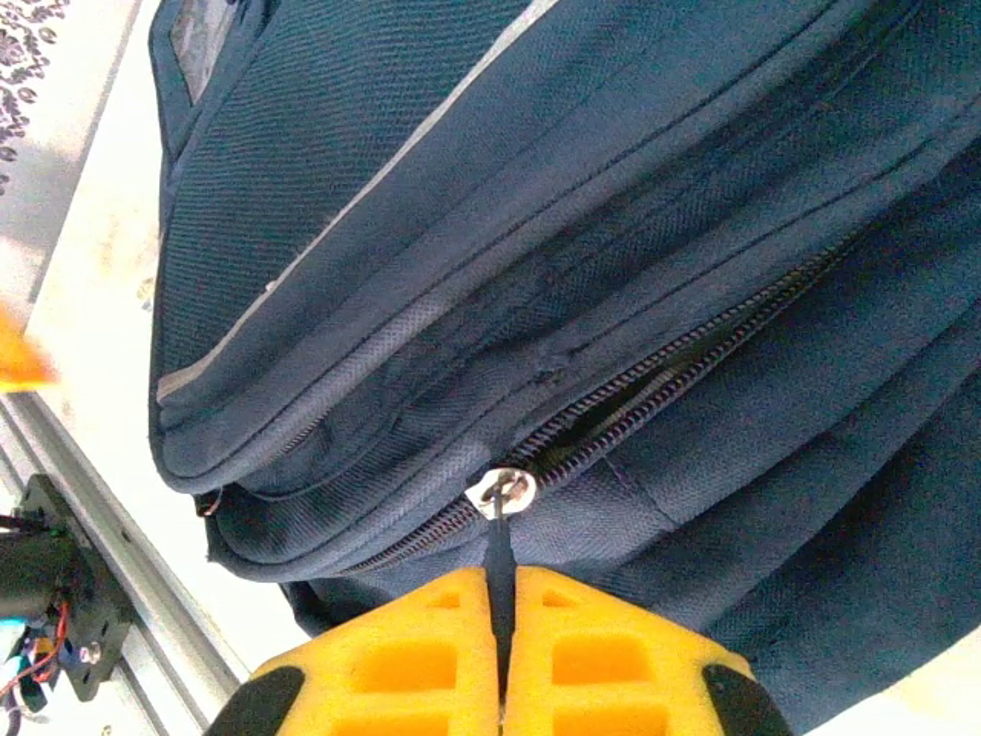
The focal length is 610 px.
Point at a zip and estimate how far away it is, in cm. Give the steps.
Pixel: (590, 428)
Edges: (590, 393), (624, 440)
Apparent span = √((624 − 590)² + (440 − 393)²) = 58 px
Actual span ≈ 1.1 cm
Depth = focal length × actual span ÷ apparent span = 610 × 1.1 ÷ 58 = 11.6 cm
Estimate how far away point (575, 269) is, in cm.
11.3
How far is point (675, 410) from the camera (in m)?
0.124
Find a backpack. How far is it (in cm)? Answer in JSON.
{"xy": [638, 259], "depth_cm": 11.0}
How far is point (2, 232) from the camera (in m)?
0.596
